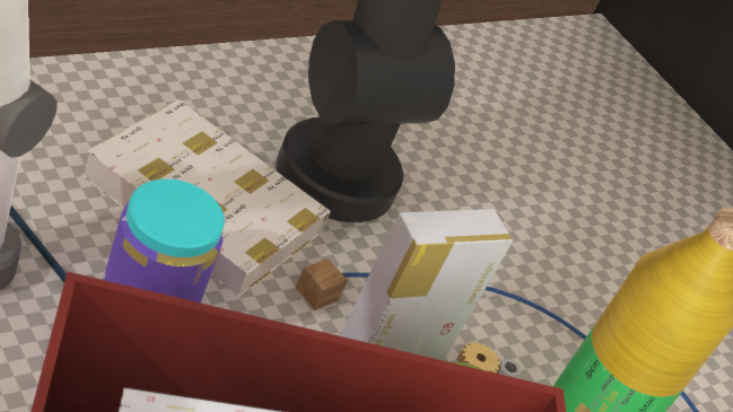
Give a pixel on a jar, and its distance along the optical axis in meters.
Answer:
(167,239), 1.011 meters

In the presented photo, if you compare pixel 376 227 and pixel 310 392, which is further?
pixel 376 227

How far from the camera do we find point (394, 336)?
1117mm

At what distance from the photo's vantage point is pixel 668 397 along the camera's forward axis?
1.03 m

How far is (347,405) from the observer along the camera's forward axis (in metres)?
0.97

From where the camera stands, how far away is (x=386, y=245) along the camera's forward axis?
107.2 centimetres

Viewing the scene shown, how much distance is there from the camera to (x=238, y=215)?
1.20m

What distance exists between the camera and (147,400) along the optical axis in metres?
0.84

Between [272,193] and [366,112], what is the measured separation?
0.12m

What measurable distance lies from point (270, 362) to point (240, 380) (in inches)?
1.25

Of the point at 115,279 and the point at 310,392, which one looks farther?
the point at 115,279

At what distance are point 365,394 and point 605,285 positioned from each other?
46.9cm

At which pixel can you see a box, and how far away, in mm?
(428, 280), 1072 mm

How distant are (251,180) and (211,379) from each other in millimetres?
323

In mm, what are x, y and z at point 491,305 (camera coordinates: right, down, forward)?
(125, 99, 1271)

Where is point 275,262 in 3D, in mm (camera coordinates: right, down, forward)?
(-86, 53, 1199)

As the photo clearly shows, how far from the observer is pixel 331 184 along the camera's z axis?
1.27 metres

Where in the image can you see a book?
[225,172]

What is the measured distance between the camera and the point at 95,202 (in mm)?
1191

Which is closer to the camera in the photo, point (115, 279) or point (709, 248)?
point (709, 248)
